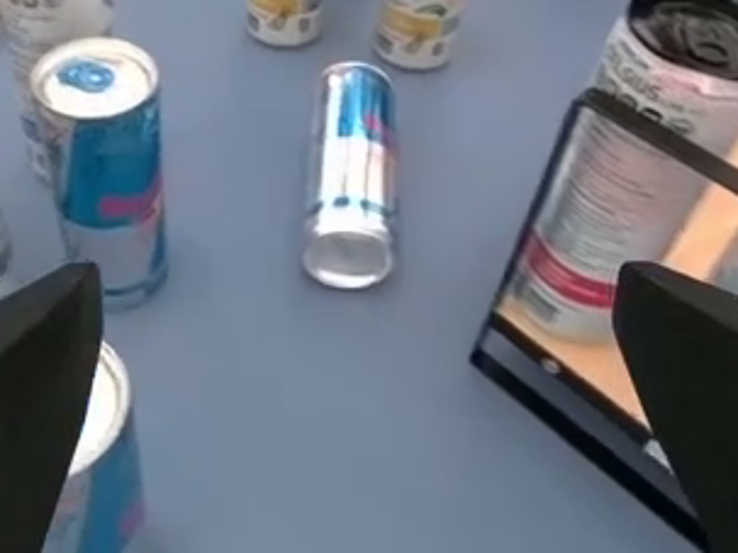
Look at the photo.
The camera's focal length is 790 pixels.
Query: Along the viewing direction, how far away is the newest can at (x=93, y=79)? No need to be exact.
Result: Looks like 33 cm.
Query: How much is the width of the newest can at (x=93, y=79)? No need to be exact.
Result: About 5 cm.
